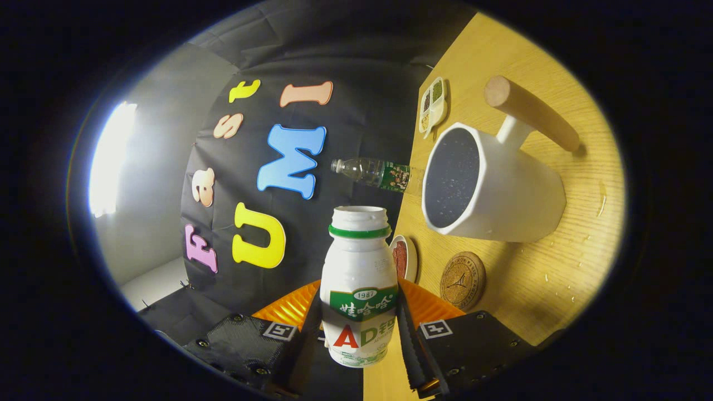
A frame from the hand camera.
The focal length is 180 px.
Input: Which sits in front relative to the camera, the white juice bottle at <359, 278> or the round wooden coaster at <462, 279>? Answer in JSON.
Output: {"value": "white juice bottle"}
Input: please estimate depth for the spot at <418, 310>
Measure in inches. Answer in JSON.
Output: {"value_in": 3.4}
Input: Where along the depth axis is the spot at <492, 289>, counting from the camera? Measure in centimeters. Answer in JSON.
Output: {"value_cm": 12.7}
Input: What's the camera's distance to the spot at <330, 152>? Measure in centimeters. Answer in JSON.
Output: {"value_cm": 73.3}
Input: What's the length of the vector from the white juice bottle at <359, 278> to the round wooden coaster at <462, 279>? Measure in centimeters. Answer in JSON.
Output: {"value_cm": 15.7}
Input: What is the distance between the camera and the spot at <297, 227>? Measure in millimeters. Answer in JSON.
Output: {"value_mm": 754}
